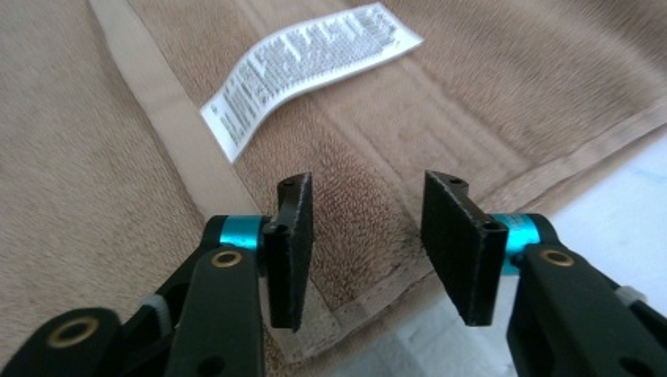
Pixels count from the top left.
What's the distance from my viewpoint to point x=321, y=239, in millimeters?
Estimated at 101 mm.
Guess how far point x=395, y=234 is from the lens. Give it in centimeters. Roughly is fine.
That's 10 cm.
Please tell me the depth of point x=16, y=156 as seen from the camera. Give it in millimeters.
Roughly 137 mm.
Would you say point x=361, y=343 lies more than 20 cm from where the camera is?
no
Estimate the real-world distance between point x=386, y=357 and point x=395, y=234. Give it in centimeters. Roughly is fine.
Straight line: 3 cm.
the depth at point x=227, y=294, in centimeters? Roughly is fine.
Around 6 cm.
